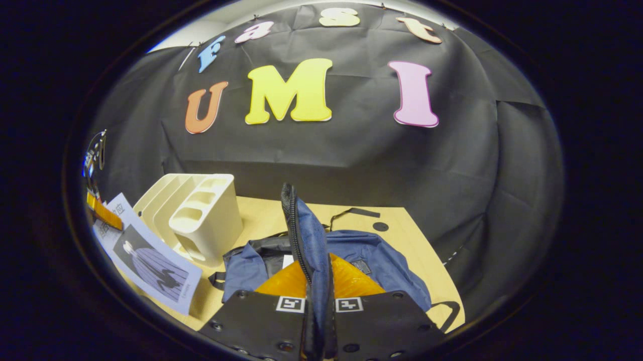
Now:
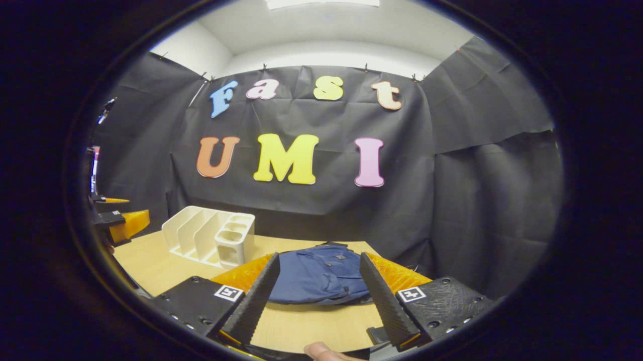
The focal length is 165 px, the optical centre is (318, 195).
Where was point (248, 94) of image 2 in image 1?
[237, 40]
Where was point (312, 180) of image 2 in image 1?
[327, 115]
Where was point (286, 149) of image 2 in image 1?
[286, 79]
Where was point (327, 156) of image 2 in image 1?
[347, 82]
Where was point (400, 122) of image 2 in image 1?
[445, 56]
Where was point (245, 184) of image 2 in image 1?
[237, 131]
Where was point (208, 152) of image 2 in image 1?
[196, 106]
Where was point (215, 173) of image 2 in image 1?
[203, 127]
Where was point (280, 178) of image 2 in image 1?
[280, 117]
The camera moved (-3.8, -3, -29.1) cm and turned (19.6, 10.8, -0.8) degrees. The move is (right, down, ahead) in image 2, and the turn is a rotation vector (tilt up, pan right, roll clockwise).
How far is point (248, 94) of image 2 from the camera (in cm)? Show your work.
In image 1: (237, 40)
Lens distortion: too large to triangulate
Depth: about 88.7 cm
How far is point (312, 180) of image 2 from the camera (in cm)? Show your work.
In image 1: (327, 115)
Lens distortion: too large to triangulate
Depth: about 86.1 cm
